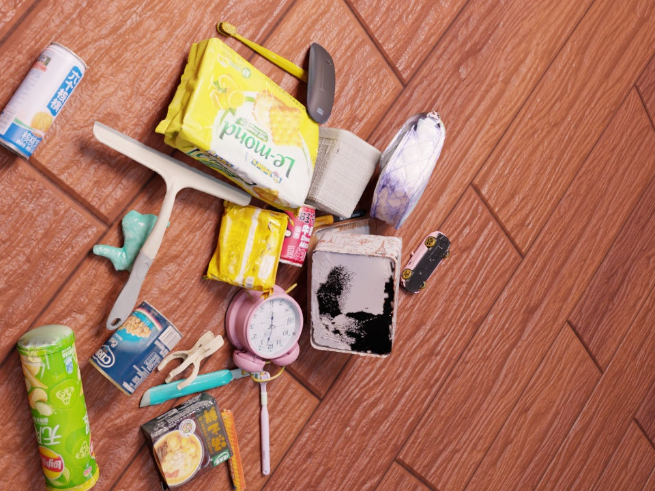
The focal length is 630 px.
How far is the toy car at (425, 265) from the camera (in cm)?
114.3
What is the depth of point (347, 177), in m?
0.920
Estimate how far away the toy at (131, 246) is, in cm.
84.5
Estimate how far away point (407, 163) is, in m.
0.944
